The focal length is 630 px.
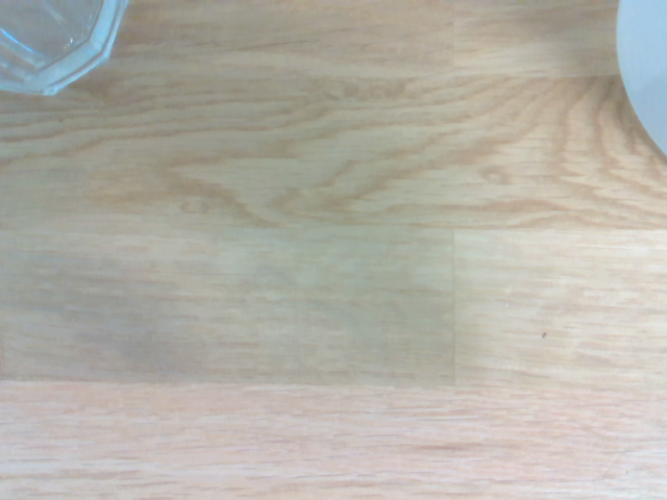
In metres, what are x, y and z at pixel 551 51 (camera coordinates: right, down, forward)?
(0.072, -0.064, 0.212)

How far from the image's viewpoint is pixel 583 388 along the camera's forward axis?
20.1 cm

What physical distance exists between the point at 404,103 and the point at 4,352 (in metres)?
0.15

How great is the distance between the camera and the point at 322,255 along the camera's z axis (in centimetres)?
20.7

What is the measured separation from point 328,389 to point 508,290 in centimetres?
6.6

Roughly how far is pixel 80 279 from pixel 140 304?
21 mm

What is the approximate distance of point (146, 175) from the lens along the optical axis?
0.21m

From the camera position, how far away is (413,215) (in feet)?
0.68

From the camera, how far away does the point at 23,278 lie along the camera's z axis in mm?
210

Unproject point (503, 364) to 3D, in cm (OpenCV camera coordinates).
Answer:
(5.4, 3.8, 20.2)

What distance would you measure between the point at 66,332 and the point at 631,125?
0.20 m

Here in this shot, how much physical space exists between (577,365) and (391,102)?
0.10 metres

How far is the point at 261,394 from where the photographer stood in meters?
0.20

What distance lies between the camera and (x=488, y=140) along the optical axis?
0.21 meters

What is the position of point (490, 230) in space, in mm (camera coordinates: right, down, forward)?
(51, -5, 207)

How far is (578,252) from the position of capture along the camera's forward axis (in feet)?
0.67

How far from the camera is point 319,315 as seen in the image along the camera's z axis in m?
0.21

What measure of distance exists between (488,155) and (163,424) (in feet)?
0.45
